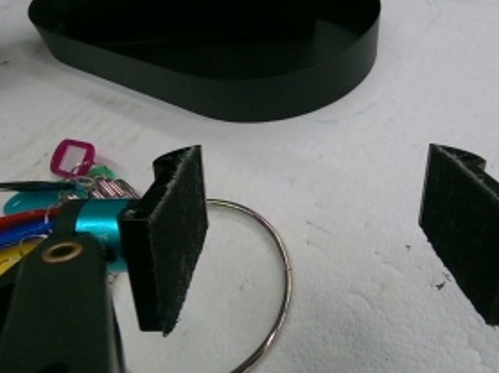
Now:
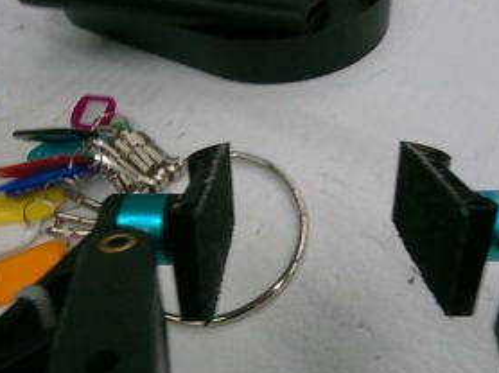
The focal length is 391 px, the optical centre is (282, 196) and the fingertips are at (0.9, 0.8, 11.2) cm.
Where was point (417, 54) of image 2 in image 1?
[406, 86]
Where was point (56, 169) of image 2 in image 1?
[31, 225]
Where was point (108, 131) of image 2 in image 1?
[86, 182]
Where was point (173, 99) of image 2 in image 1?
[155, 140]
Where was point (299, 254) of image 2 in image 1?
[286, 306]
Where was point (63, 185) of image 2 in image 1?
[39, 240]
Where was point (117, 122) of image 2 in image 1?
[96, 169]
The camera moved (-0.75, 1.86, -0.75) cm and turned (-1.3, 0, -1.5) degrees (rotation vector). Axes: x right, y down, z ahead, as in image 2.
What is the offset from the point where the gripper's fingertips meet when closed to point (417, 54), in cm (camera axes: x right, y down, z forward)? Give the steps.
In image 1: (406, 86)
Lens distortion: small
Corrected for the turn = (406, 86) rotated by (1.3, 0, 1.5) degrees = (410, 80)
Parallax in y = 80 − 54 = 26 px
Pixels from centre = 80 − 196 = -116 px
Depth = (focal length × move down − pixels from centre × move ahead) ÷ parallax = (391 × 1.86 − (-116) × (-0.75)) ÷ 26 = (727.26 − 87) ÷ 26 = 640.26 ÷ 26 = 24.6 cm
Right of the camera = (x − centre x) × depth ÷ focal length = (417 − 282) × 24.6 ÷ 391 = 8.5 cm
Down from the camera = (y − centre y) × depth ÷ focal length = (54 − 196) × 24.6 ÷ 391 = -8.9 cm
From the fingertips = (right, down, depth) − fingertips = (8.5, -8.9, 24.6) − (0.9, 0.8, 11.2) = (7.6, -9.7, 13.4) cm
Would the fingertips close on that exact spot? no
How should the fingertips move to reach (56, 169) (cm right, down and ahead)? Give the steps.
In image 1: (31, 225)
Lens distortion: small
Corrected for the turn = (31, 225) rotated by (1.3, 0, 1.5) degrees = (31, 210)
Parallax in y = 210 − 169 = 41 px
Pixels from centre = 210 − 196 = 14 px
Depth = (focal length × move down − pixels from centre × move ahead) ÷ parallax = (391 × 1.86 − 14 × (-0.75)) ÷ 41 = (727.26 − (-10.5)) ÷ 41 = 737.76 ÷ 41 = 18.0 cm
Right of the camera = (x − centre x) × depth ÷ focal length = (56 − 282) × 18.0 ÷ 391 = -10.4 cm
Down from the camera = (y − centre y) × depth ÷ focal length = (169 − 196) × 18.0 ÷ 391 = -1.2 cm
From the fingertips = (right, down, depth) − fingertips = (-10.4, -1.2, 18.0) − (0.9, 0.8, 11.2) = (-11.3, -2.0, 6.8) cm
Would the fingertips close on that exact spot? no
